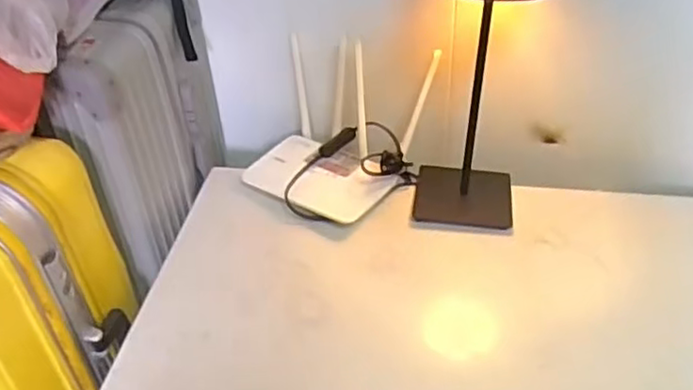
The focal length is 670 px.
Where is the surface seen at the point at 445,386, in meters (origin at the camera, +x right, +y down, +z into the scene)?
(0.106, 0.205, 0.716)

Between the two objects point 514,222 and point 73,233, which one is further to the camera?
point 514,222

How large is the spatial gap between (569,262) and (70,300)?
0.584 metres

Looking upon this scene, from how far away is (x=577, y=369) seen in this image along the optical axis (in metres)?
0.718

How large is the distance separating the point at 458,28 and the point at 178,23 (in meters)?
0.361

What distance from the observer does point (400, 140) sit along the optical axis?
920 mm

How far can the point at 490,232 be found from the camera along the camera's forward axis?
857 millimetres

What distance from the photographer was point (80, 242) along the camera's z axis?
0.765 m

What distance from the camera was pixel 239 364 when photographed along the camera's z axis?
0.718m

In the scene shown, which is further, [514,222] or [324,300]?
[514,222]

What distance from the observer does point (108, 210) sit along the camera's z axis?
848 millimetres

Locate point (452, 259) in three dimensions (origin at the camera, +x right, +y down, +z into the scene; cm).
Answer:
(13.1, 8.0, 82.9)

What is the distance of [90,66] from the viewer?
0.731 metres

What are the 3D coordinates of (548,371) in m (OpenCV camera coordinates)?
(0.217, 0.190, 0.719)

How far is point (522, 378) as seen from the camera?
715 millimetres

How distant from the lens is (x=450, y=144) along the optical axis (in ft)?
3.104

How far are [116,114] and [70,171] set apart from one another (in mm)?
83

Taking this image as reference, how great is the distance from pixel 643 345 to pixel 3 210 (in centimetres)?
69.0

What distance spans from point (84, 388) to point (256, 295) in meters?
0.224

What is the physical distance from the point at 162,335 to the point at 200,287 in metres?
0.069

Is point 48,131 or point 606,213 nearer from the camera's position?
point 48,131
